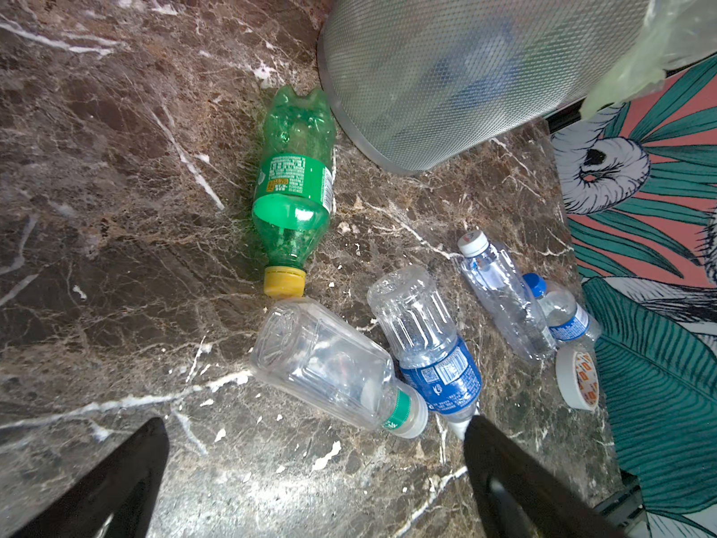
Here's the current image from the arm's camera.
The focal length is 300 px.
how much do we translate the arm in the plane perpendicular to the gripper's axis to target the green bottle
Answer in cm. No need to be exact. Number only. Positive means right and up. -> (-1, +3)
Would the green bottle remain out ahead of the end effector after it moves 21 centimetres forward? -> nope
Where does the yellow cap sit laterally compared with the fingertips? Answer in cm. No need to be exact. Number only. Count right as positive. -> -2
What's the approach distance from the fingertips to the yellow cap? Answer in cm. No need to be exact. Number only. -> 12
